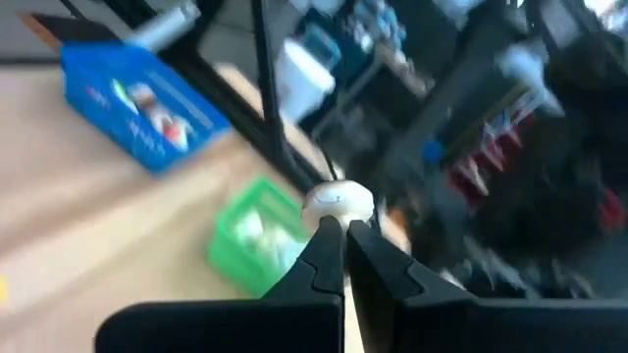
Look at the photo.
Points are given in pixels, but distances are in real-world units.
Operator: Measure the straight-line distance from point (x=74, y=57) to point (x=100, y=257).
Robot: 20.1 centimeters or so.
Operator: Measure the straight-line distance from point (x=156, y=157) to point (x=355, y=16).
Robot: 236.7 centimeters or so.
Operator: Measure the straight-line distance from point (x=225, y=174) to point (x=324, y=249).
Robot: 37.5 centimeters or so.
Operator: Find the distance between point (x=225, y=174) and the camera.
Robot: 43.3 centimeters, roughly.
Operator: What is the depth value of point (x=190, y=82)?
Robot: Depth: 52.0 centimeters.
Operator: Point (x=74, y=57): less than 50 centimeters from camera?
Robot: Yes
